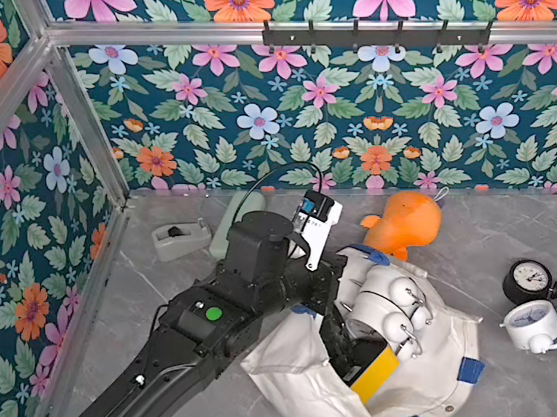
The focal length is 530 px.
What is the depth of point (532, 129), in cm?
114.4
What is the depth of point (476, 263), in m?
1.109
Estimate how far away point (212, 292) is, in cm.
58.2
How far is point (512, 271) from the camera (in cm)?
104.2
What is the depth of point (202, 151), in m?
1.182
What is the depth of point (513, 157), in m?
1.198
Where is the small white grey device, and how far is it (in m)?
(168, 244), 1.092 m
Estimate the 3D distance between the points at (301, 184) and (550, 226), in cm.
57.1
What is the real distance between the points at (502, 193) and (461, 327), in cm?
51.1
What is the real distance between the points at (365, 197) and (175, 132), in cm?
44.0
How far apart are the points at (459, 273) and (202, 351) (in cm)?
69.8
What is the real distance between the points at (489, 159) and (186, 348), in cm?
89.5
